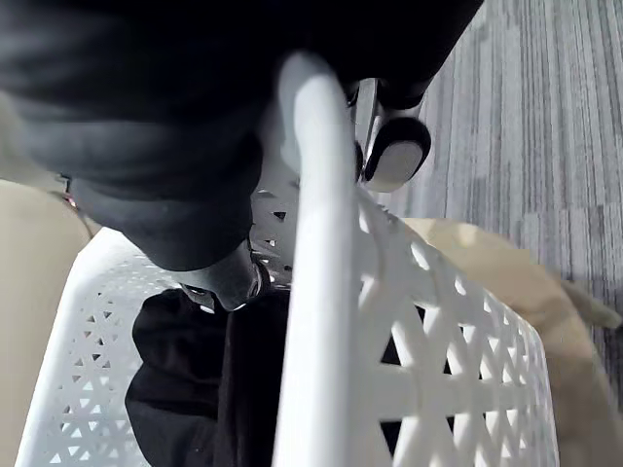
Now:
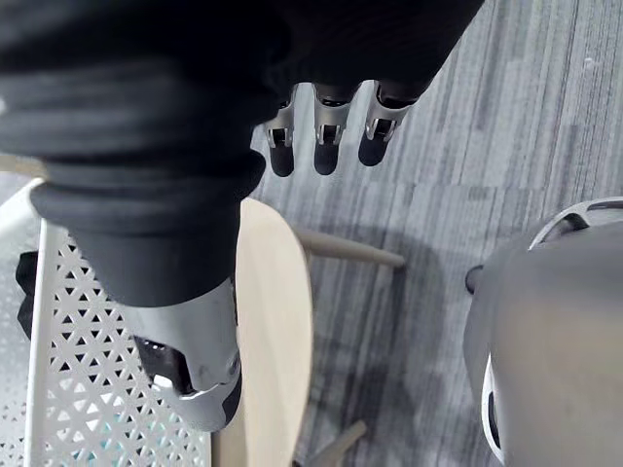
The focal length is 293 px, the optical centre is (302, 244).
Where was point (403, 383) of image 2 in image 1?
out of view
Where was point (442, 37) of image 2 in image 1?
on the gripper
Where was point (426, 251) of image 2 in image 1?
out of view
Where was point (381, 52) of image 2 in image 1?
on the gripper
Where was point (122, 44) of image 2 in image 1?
on the gripper
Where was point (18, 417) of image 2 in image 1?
out of view
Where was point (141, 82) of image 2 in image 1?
on the gripper
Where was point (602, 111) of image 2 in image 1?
out of view
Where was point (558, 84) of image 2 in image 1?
out of view
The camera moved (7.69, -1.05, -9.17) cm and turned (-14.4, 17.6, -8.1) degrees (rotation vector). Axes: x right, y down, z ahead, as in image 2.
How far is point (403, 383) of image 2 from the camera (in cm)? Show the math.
In image 1: out of view, so can't triangulate
Estimated depth ≈ 56.4 cm
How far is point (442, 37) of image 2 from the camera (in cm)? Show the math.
In image 1: it moves with the camera, so can't triangulate
Estimated depth ≈ 6.8 cm
